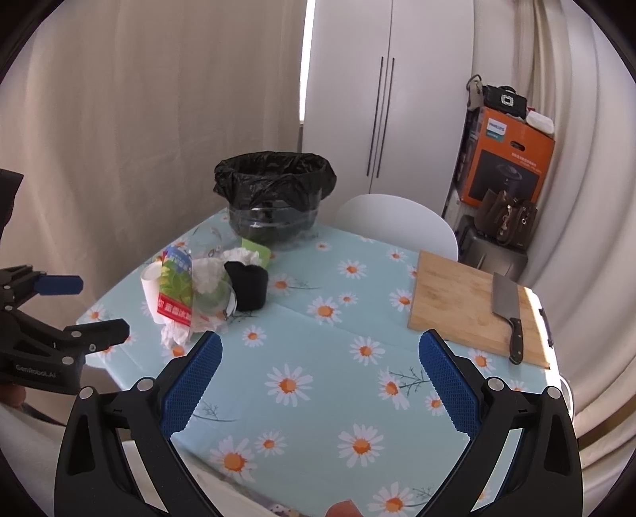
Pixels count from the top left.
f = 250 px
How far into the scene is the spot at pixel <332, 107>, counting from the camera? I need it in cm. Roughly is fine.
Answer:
Close to 128 centimetres.
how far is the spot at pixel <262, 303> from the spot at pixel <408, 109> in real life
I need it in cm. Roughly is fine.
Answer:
It comes to 134 centimetres.
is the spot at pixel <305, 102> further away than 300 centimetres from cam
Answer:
No.
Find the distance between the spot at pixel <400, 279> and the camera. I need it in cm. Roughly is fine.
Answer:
Roughly 51 centimetres.
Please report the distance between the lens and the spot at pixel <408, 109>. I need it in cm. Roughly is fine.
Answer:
Somewhere near 112 centimetres.
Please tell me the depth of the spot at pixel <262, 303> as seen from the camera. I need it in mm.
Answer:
It's about 409 millimetres away.
